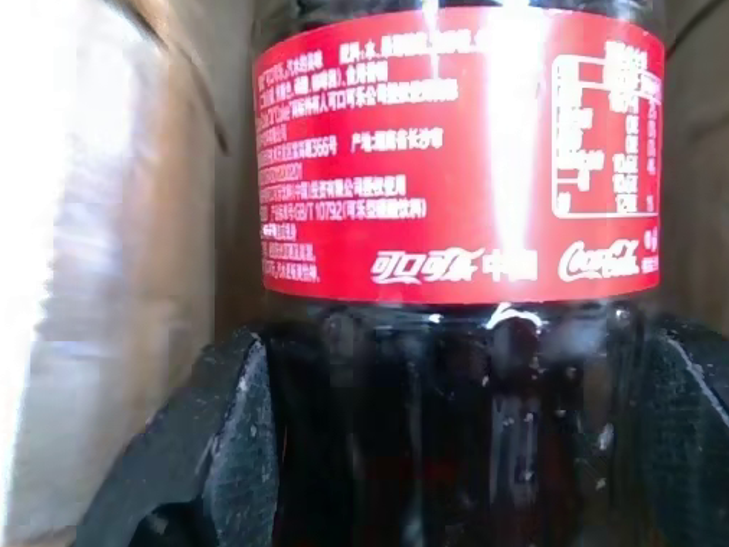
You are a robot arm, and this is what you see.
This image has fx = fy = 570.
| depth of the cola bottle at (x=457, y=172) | 7 centimetres |
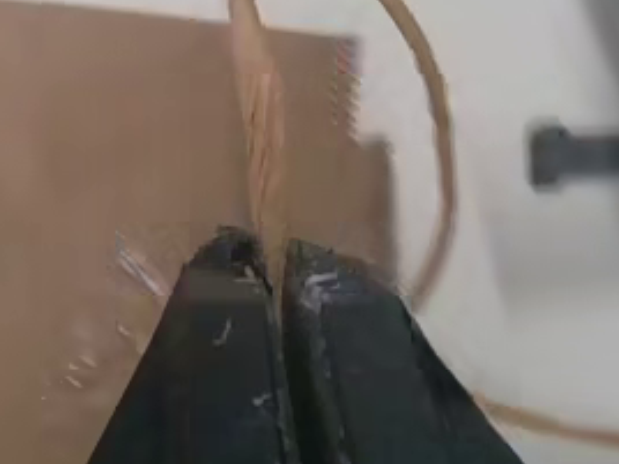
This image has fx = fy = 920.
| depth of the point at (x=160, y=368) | 7 centimetres |
